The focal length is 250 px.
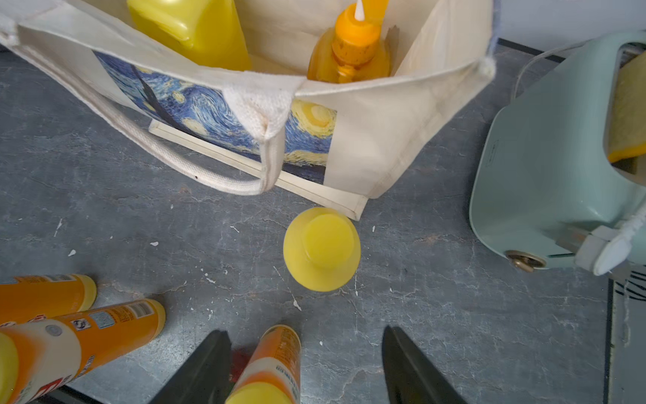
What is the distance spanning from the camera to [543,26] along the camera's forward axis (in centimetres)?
46.5

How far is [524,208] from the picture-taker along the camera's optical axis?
0.961ft

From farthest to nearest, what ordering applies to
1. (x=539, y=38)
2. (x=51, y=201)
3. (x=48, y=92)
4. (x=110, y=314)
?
(x=539, y=38), (x=48, y=92), (x=51, y=201), (x=110, y=314)

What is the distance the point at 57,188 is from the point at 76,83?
300 millimetres

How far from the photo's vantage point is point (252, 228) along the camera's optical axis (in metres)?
0.367

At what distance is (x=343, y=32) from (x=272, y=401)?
23.6 centimetres

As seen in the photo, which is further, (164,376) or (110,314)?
(164,376)

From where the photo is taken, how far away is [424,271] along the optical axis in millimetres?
375

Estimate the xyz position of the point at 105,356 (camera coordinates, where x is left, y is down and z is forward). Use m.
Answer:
(0.206, 0.137, 0.226)

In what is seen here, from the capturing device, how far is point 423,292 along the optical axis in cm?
36.8

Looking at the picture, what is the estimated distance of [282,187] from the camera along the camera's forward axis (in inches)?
14.97

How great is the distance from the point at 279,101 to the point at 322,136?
10.8 cm

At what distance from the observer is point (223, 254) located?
356 millimetres

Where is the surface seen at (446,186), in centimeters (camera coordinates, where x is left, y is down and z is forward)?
(-19.0, -2.3, 40.6)

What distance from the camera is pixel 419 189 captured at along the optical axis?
402mm

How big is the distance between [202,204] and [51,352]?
22.0 centimetres

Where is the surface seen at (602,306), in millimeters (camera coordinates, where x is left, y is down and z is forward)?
(-390, 136, 385)

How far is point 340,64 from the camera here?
206 millimetres

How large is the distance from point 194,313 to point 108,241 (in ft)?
0.530

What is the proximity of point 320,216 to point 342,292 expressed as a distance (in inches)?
9.89

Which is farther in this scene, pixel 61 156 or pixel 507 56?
pixel 507 56

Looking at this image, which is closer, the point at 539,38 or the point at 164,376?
the point at 164,376

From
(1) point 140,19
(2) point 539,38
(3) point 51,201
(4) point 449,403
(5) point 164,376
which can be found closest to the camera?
(4) point 449,403
